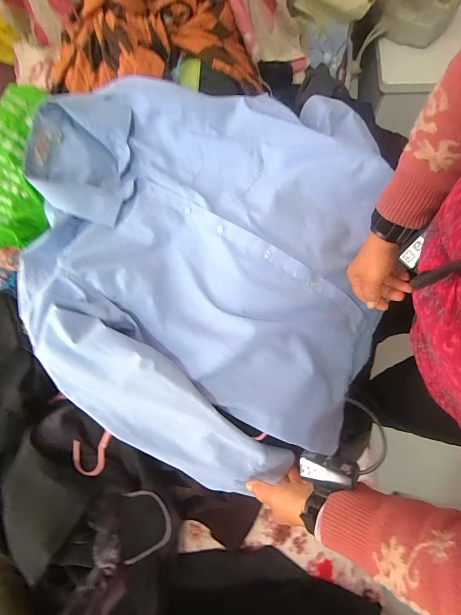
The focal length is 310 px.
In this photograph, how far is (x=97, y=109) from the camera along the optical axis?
546 millimetres

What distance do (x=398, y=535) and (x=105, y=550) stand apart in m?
0.45

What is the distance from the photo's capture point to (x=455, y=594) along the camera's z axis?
0.22 meters

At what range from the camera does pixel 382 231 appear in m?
0.40

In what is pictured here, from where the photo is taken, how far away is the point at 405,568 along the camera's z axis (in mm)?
258

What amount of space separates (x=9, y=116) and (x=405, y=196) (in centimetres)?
67.2

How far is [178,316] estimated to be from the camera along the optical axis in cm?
47.9

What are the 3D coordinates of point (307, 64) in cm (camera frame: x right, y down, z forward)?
(19.6, -58.6, 77.7)

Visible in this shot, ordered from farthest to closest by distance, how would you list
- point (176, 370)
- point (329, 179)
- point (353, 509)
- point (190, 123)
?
point (190, 123) > point (329, 179) > point (176, 370) > point (353, 509)

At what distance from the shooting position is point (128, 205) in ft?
1.87

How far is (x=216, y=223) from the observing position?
1.671ft

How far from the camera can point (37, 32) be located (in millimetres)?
817

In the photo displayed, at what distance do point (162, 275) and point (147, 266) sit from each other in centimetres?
3.0

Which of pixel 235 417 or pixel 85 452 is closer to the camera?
pixel 235 417

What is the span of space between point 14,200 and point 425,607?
0.77 metres

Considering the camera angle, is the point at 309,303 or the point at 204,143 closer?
the point at 309,303

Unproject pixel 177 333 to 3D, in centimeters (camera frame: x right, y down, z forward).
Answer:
(-7.5, 4.2, 46.8)

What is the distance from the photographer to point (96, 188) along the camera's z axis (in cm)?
55.5

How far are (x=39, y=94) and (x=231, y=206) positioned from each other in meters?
0.43

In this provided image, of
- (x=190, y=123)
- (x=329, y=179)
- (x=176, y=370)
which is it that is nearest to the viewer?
(x=176, y=370)

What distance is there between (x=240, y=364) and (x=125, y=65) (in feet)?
1.73

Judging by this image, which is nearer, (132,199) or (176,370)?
(176,370)

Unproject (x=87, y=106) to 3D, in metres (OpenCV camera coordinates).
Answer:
(-0.223, -0.320, 0.541)
